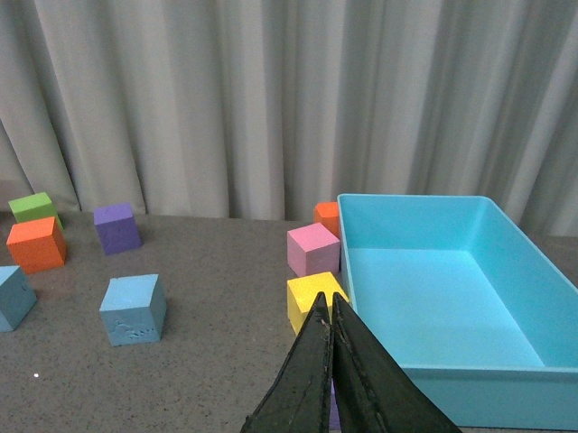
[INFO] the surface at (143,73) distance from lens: 23.7 in
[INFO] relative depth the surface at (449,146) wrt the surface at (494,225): 5.0 in
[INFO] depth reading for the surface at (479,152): 24.5 in
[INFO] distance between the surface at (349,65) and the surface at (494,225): 13.5 in
